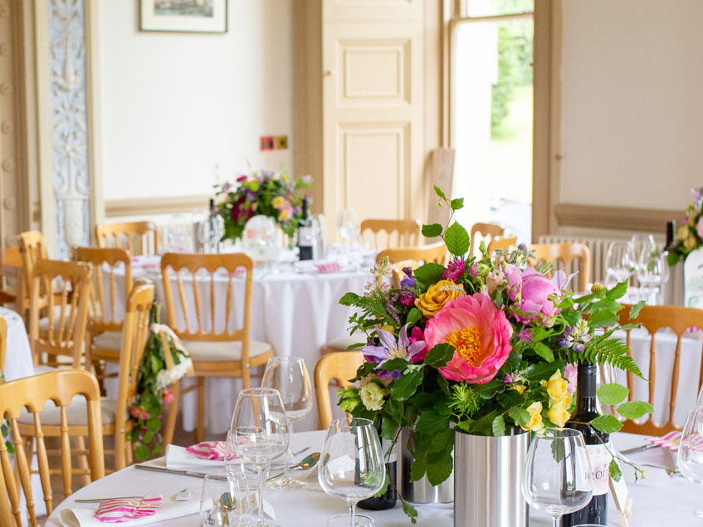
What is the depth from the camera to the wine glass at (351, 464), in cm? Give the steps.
Opposite edges: (351, 417), (351, 512)
Actual size across the view ~ 15.9 cm
Apparent size = 512 - 417 = 95 px
Focal length ~ 1370 px
Distance from the camera = focal length * actual size / apparent size = 1370 * 15.9 / 95 = 229.3 cm
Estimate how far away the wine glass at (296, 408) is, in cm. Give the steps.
Opposite edges: (284, 356), (294, 487)
Actual size across the view ~ 25.5 cm
Apparent size = sqrt((294 - 284)**2 + (487 - 356)**2) = 131 px
Distance from the camera = focal length * actual size / apparent size = 1370 * 25.5 / 131 = 266.7 cm
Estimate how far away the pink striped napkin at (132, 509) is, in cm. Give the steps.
Opposite edges: (95, 512), (160, 507)
Actual size across the view ~ 12.7 cm
Apparent size = sqrt((160 - 95)**2 + (512 - 507)**2) = 65 px
Distance from the camera = focal length * actual size / apparent size = 1370 * 12.7 / 65 = 267.7 cm
